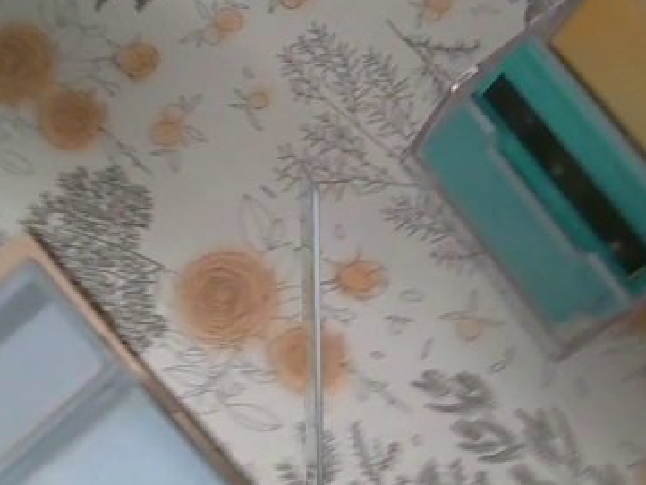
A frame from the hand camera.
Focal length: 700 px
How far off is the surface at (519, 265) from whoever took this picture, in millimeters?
270 mm
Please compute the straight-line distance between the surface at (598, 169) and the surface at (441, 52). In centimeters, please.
10.1 cm
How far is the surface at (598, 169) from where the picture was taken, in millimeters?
245 mm
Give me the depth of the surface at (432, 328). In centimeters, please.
27.7 cm
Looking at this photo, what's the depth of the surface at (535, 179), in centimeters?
26.0 cm
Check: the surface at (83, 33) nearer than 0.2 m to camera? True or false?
false
